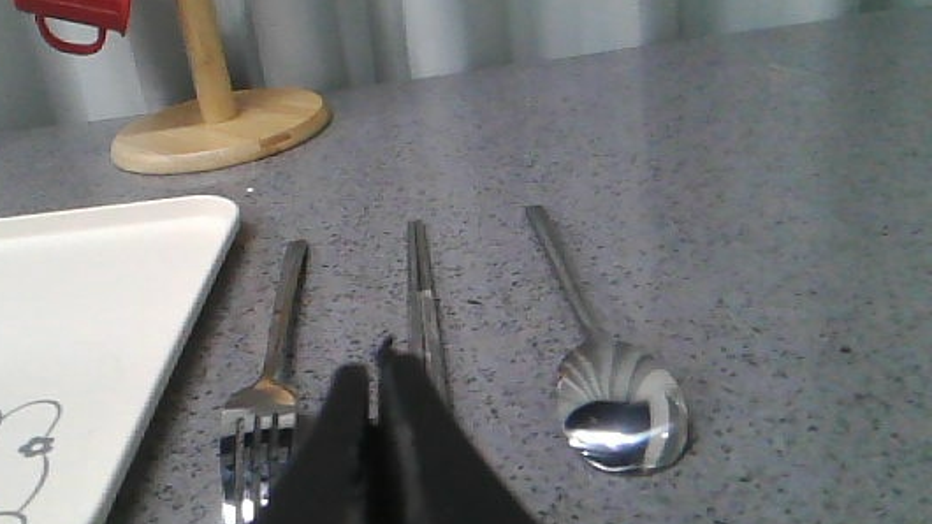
**Question:** If this photo were rotated a quarter turn anticlockwise, which part would the fork handle at pixel 276,357 end up in, bottom or top?
**Answer:** bottom

**Question:** For an observer opposite the camera and looking at it, does the fork handle at pixel 276,357 appear to the right of the spoon handle at pixel 547,232?
**Answer:** yes

